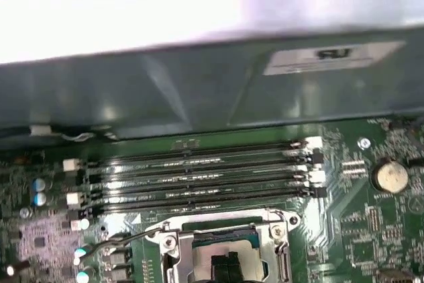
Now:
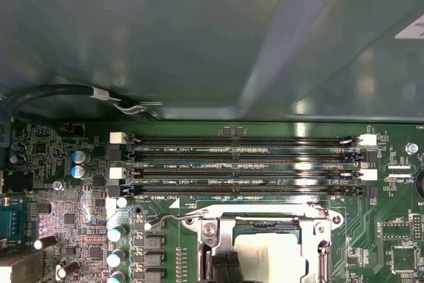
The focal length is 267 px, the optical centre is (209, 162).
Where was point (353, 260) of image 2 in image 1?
[313, 257]
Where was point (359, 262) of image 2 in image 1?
[319, 259]
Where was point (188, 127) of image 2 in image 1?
[141, 145]
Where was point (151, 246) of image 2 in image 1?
[116, 261]
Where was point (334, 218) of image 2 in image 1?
[291, 219]
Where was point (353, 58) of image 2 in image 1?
[245, 88]
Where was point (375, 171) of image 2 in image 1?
[322, 172]
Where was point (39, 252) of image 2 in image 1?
[15, 276]
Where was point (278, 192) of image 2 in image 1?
[234, 199]
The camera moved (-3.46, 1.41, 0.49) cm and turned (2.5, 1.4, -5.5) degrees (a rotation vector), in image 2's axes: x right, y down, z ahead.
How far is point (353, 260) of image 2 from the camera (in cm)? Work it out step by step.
Match in image 1: (313, 257)
Lens distortion: small
Corrected for the turn = (313, 257) rotated by (-2.5, -1.4, 5.5) degrees = (297, 279)
Shift in x = 297 - 353 = -56 px
Pixels from centre = 297 - 209 = 88 px
Depth = (focal length · move right - pixels from centre · move ahead) / shift = (267 · (-3.46) - 88 · 0.49) / (-56) = (-923.82 - 43.12) / (-56) = -966.94 / (-56) = 17.3 cm
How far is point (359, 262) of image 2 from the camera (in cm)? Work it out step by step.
Match in image 1: (319, 259)
Lens distortion: small
Corrected for the turn = (319, 259) rotated by (-2.5, -1.4, 5.5) degrees = (303, 281)
Shift in x = 303 - 359 = -56 px
Pixels from centre = 303 - 209 = 94 px
Depth = (focal length · move right - pixels from centre · move ahead) / shift = (267 · (-3.46) - 94 · 0.49) / (-56) = (-923.82 - 46.06) / (-56) = -969.88 / (-56) = 17.3 cm
